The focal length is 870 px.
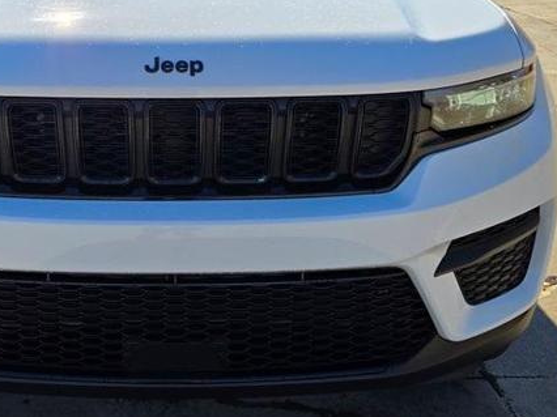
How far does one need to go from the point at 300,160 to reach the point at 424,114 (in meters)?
0.31

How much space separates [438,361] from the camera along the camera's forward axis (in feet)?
7.14

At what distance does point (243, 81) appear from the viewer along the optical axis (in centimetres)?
192

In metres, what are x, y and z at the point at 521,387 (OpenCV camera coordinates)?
(0.75, 0.55, 2.94)

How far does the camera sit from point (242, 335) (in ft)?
6.71

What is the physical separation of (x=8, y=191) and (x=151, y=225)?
35 centimetres

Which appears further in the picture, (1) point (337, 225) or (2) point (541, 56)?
(2) point (541, 56)

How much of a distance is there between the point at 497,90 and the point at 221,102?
0.70m

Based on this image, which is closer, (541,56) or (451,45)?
(451,45)

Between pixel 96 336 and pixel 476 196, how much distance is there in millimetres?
935

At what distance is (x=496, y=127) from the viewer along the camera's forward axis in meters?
2.22

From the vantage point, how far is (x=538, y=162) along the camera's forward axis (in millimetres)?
2256

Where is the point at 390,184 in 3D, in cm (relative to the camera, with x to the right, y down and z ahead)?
(25, -6, 207)

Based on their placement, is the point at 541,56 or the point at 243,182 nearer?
the point at 243,182

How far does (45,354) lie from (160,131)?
1.93 ft

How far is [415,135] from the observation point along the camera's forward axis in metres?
2.07

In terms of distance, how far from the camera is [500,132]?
2.21 meters

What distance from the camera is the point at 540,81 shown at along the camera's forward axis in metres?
2.45

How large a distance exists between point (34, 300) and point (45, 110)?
0.43 meters

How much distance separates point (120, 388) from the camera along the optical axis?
203cm

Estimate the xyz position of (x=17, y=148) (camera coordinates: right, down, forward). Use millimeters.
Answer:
(-594, -135, 1939)
